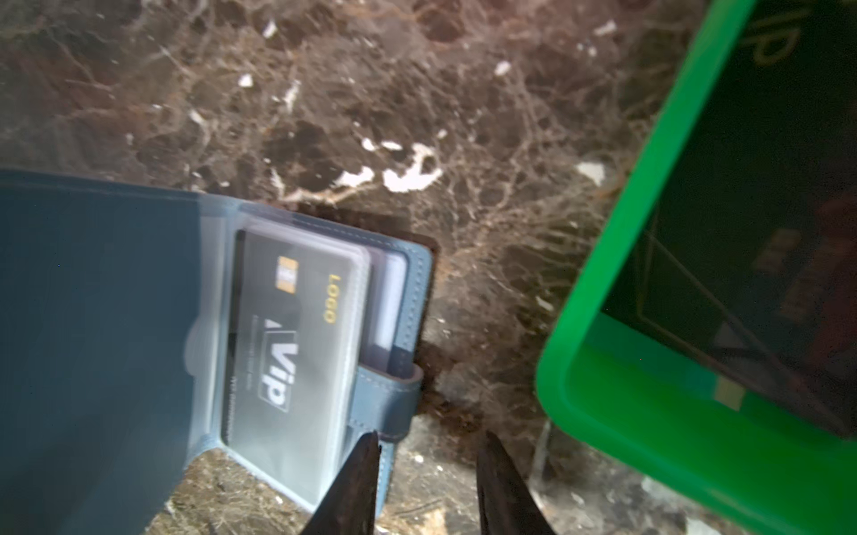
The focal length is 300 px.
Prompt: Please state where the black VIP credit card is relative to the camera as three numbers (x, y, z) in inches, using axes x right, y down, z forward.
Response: (-1.8, 0.0, 4.3)

